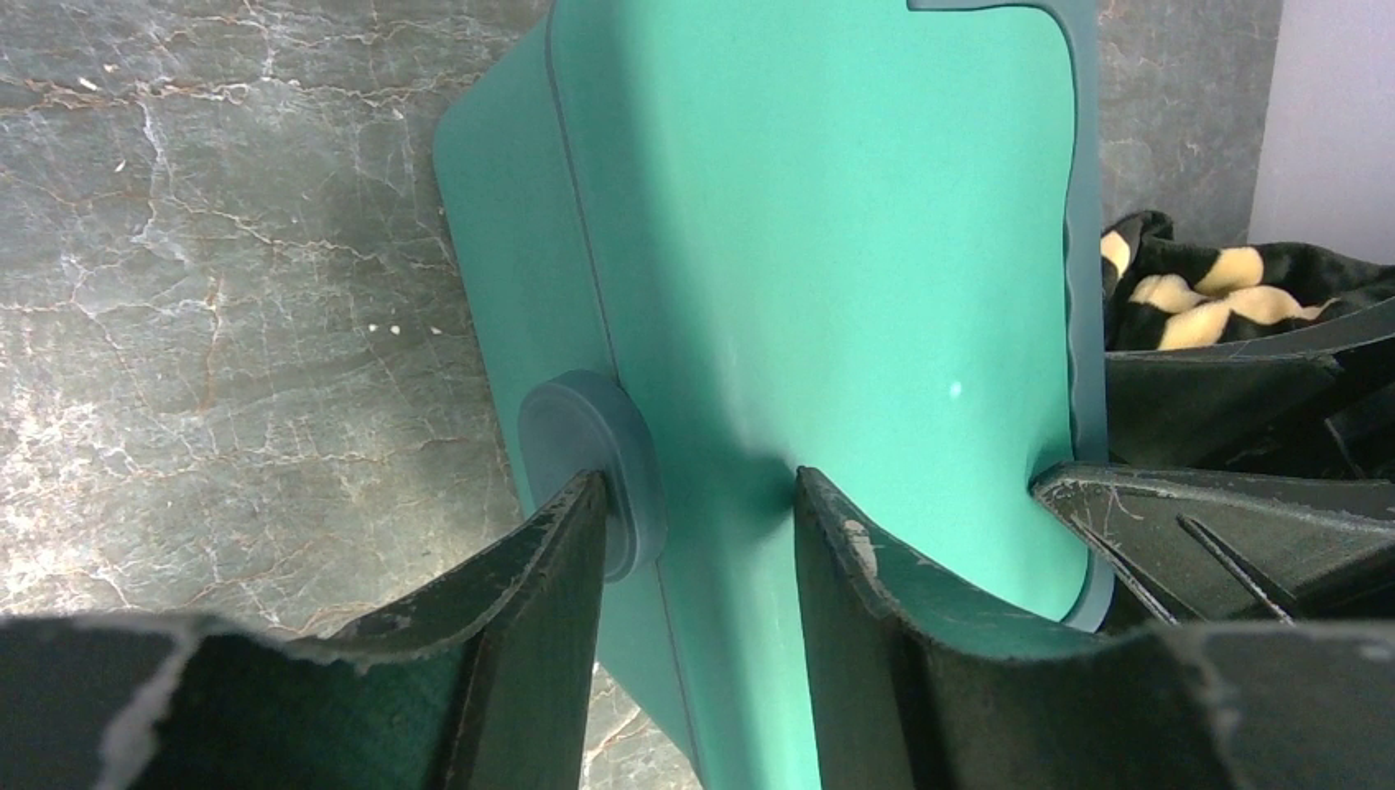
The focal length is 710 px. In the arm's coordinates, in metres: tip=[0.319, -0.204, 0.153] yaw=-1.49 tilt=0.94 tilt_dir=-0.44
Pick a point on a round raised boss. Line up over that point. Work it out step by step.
Round raised boss: pixel (576, 445)
Going straight down, the gripper lands at: (699, 486)
Offset right in the image ~ -0.019 m
Offset up in the image ~ 0.009 m
Image right, in the arm's axes = (cos(yaw), sin(yaw)) = (cos(-1.49), sin(-1.49)) = (0.081, -0.997)
Image up, in the arm's axes = (-sin(yaw), cos(yaw)) = (0.997, 0.081)
Move = offset right * image right + offset up * image up = -0.019 * (0.081, -0.997) + 0.009 * (0.997, 0.081) = (0.007, 0.020) m
Target = tip + move = (0.319, -0.204) + (0.007, 0.020) = (0.326, -0.184) m
Distance to move = sqrt(0.007**2 + 0.020**2) = 0.021 m
Lined up before the move (within 0.02 m)? 0.021 >= 0.02, so no
